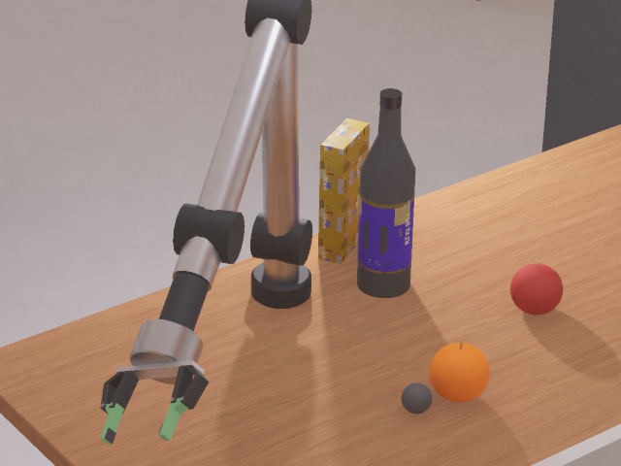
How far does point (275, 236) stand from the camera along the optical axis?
9.058ft

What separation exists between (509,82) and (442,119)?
284mm

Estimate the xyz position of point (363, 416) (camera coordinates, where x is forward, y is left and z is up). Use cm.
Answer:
(258.3, -6.8, -23.5)

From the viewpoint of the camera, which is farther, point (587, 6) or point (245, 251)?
point (245, 251)

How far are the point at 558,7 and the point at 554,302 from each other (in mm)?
1454

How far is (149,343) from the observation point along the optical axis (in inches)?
92.43

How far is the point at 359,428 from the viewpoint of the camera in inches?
100.80

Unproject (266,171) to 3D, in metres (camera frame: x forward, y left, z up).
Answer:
(2.712, 0.059, 0.083)

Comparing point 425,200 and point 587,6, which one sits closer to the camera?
point 425,200

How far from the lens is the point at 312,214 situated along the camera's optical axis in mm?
4520

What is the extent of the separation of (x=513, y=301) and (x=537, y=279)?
5.1 centimetres

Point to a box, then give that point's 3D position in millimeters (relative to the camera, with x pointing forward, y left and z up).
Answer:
(341, 189), at (2849, -43, 61)

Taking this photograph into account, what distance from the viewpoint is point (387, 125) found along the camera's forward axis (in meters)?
2.722

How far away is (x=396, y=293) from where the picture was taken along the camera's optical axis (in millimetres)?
2833

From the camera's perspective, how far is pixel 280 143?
2.678 metres

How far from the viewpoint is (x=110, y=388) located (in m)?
2.398

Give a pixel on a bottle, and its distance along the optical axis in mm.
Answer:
[386,207], 2759 mm

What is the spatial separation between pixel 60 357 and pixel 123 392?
1.083ft

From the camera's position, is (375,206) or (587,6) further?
(587,6)
